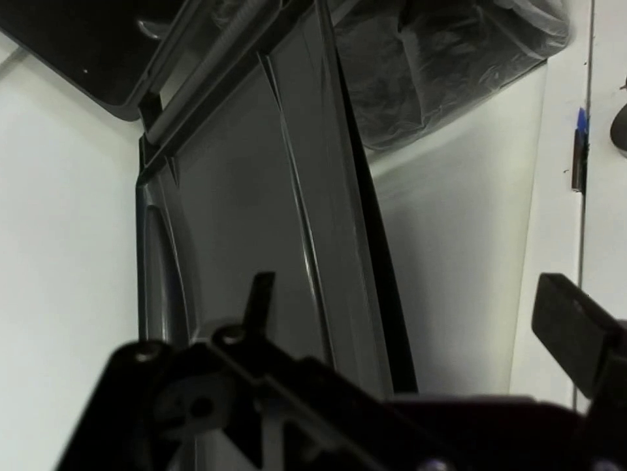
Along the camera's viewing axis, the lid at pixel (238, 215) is 54.8 cm out.
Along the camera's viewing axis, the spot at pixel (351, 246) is 37.0 cm out.
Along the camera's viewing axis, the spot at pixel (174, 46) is 67.3 cm out.
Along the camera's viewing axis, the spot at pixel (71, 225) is 76.7 cm out.
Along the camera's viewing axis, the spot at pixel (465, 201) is 59.0 cm out.
